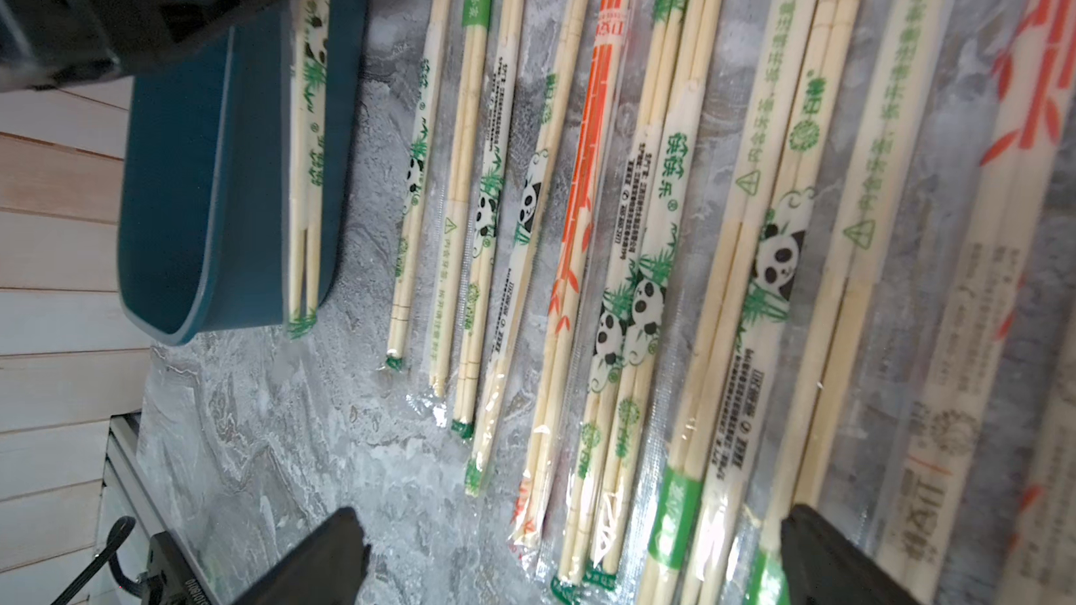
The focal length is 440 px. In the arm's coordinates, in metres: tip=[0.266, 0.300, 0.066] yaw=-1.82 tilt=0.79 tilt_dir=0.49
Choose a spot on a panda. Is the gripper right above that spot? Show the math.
Panda: at (647, 299)
Going straight down, the gripper lands at: (674, 471)
Offset right in the image ≈ -0.007 m
Offset up in the image ≈ 0.050 m
Image right, in the arm's axes = (cos(yaw), sin(yaw)) = (cos(-1.82), sin(-1.82)) = (-0.247, -0.969)
Image up, in the arm's axes = (-sin(yaw), cos(yaw)) = (0.969, -0.247)
Move = offset right · image right + offset up · image up = -0.007 · (-0.247, -0.969) + 0.050 · (0.969, -0.247) = (0.050, -0.006) m
Target = tip + move = (0.266, 0.300) + (0.050, -0.006) = (0.316, 0.294) m
Length of the move = √(0.050² + (-0.006)²) = 0.050 m
Lined up (within 0.02 m)? 0.050 ≥ 0.02, so no
